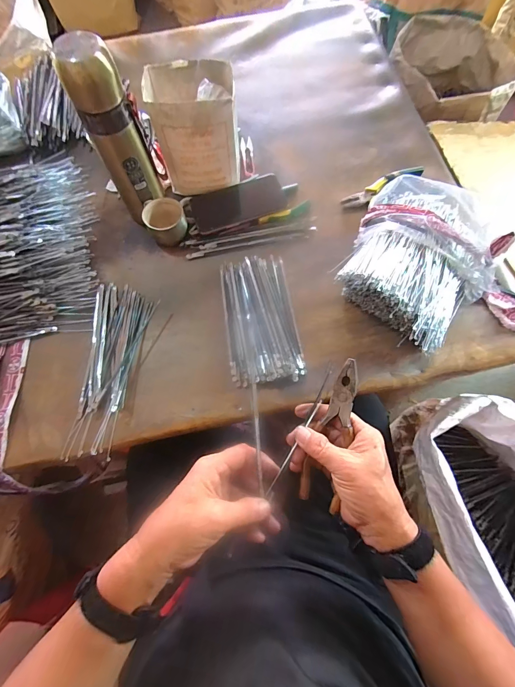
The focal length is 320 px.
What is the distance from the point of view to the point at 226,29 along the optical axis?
2.374 feet

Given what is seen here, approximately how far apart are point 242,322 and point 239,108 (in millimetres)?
449

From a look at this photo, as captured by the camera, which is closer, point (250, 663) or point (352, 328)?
point (250, 663)

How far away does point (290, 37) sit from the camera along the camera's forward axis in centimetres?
72.1

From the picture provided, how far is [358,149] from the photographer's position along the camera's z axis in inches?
23.44

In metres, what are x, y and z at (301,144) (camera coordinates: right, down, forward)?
(0.084, -0.378, 0.614)

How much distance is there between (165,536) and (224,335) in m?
0.274

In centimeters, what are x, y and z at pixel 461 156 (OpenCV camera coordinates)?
(54.5, -49.8, 86.1)

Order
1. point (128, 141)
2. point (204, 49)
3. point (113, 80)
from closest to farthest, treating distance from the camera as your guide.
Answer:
point (113, 80)
point (128, 141)
point (204, 49)

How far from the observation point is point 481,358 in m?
0.451

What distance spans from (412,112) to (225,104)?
412 mm

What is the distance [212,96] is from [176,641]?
655mm

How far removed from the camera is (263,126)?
0.621 m

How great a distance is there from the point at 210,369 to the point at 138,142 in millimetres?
327

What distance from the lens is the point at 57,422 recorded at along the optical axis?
439mm

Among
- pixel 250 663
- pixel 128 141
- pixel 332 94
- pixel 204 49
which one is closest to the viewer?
pixel 250 663

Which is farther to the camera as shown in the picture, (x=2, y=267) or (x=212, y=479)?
(x=2, y=267)

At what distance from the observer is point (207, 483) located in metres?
0.289

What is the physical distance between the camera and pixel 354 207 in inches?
21.18

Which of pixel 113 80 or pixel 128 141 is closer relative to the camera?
pixel 113 80

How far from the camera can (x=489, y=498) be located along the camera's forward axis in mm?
609

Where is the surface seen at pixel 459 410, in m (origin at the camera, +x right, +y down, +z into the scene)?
(0.296, 0.099, 0.475)

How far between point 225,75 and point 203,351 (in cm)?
38.9
